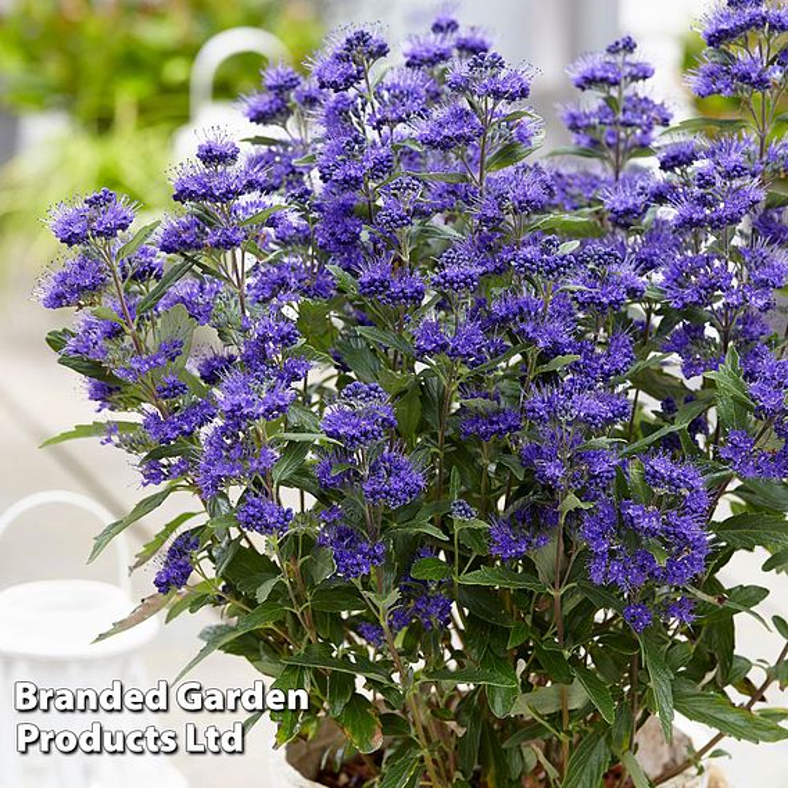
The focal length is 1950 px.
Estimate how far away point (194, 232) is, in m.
1.468
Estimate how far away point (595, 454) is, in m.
1.426
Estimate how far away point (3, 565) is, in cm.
221.0
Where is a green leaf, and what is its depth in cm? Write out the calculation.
Location: (339, 663)
Opposite edges: (283, 659), (390, 676)
Size in pixels = √((390 - 283)² + (676 - 659)²) = 108 px
Physical size ≈ 8.1 cm
Depth = focal length × physical size / size in pixels = 1950 × 8.1 / 108 = 146.2 cm
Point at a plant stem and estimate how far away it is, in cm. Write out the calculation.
Location: (561, 643)
Opposite edges: (561, 515), (563, 776)
Size in pixels = √((563 - 561)² + (776 - 515)²) = 261 px
Physical size ≈ 19.7 cm
Depth = focal length × physical size / size in pixels = 1950 × 19.7 / 261 = 147.2 cm
